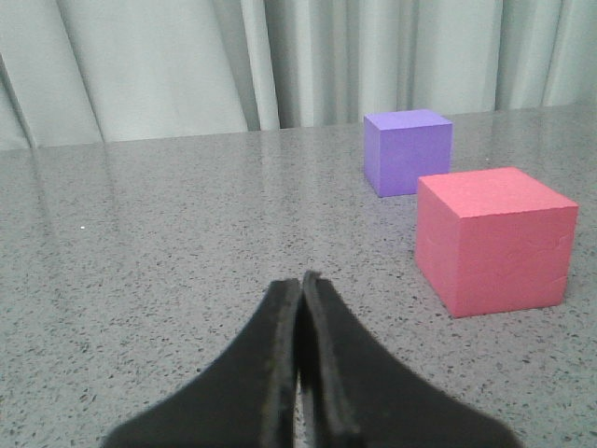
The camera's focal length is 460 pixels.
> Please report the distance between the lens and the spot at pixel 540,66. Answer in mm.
Somewhere near 639 mm.
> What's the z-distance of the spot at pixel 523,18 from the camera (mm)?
620 mm, roughly.
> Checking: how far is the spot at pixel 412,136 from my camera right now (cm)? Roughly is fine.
38 cm from the camera.
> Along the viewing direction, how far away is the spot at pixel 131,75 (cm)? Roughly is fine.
The camera is 60 cm from the spot at pixel 131,75.
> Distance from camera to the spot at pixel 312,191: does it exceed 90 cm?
No
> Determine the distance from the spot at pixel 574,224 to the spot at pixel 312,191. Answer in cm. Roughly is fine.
It's about 23 cm.
